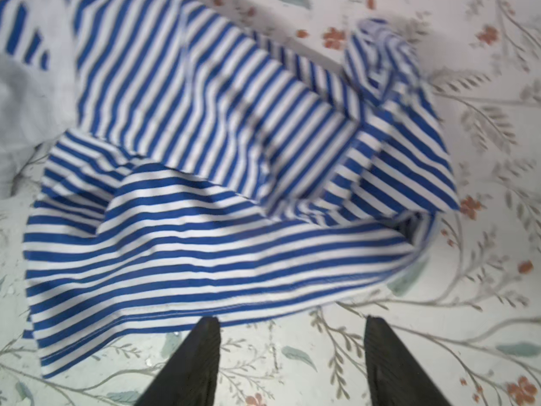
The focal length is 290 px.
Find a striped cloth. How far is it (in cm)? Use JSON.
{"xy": [248, 180], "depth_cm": 17.2}
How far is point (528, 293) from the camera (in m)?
0.183
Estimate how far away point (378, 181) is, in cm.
16.1
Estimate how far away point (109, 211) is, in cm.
17.1
